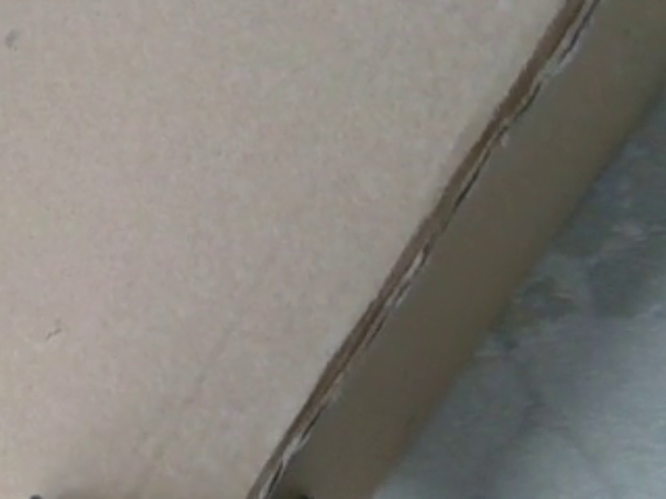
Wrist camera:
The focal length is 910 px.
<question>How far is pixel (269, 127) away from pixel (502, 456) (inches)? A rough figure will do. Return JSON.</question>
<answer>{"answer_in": 3}</answer>
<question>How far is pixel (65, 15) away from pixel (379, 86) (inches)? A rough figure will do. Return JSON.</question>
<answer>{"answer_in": 2}</answer>
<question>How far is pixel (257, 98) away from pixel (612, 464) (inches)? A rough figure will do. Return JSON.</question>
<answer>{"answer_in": 4}</answer>
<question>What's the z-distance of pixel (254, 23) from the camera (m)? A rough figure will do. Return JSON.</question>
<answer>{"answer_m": 0.13}</answer>
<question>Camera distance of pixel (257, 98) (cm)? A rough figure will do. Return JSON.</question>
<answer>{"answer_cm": 13}</answer>
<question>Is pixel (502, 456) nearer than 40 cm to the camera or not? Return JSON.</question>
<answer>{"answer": true}</answer>
